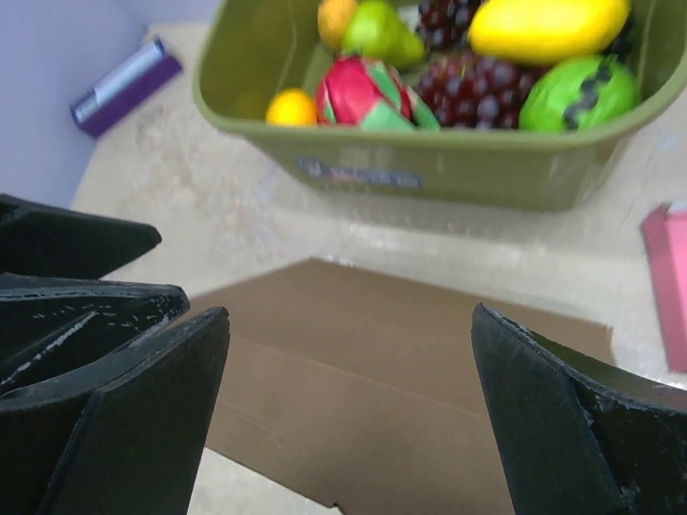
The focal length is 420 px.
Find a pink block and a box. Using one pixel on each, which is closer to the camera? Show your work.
Pink block: at (663, 227), depth ≈ 34.4 cm
Box: at (263, 48), depth ≈ 45.3 cm
Comparison: 34.4 < 45.3
Answer: pink block
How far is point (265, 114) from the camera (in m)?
0.465
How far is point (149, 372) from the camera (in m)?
0.091
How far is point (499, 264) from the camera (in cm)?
40.5
